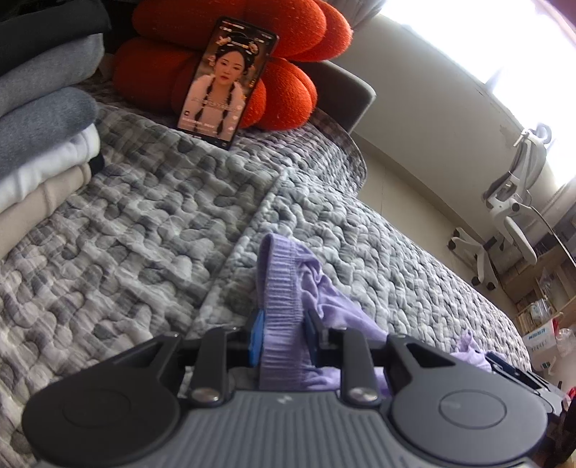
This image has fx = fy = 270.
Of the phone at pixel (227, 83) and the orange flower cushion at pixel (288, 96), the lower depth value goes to the phone.
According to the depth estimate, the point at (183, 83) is 10.2 inches from the camera.
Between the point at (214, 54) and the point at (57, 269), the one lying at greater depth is the point at (214, 54).
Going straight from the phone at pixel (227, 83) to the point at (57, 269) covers 9.7 inches.
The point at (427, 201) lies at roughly 72.9 inches from the camera.
